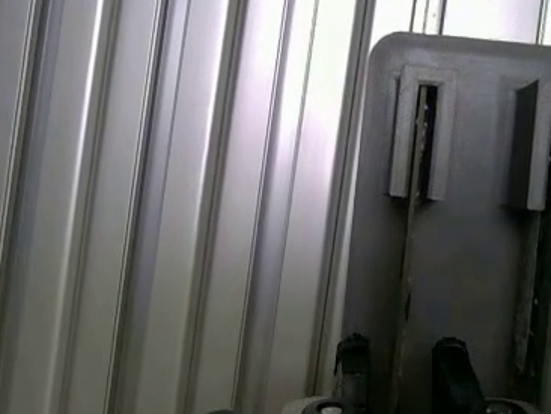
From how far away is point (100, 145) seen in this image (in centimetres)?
19.6

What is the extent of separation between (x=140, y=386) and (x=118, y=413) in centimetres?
1.2

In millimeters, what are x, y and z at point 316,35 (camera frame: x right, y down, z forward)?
(13, -54, 186)

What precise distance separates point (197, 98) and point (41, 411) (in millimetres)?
111

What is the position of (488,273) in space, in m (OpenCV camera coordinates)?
(0.063, 0.020, 0.171)

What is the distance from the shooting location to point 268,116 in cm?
18.9

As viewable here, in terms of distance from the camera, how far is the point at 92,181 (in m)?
0.197

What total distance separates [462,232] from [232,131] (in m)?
0.078

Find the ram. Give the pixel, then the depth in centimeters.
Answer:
(407,255), 15.6 centimeters

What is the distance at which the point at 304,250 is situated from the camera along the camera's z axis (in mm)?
188

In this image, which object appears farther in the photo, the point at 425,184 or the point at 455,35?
the point at 455,35

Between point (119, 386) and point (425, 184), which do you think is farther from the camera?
point (119, 386)

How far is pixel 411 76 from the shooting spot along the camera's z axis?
5.93 inches

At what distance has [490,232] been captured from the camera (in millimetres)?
171

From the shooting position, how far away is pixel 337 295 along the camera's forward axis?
0.614 ft

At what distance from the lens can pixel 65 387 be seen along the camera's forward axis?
7.84 inches

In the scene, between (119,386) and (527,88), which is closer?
(527,88)
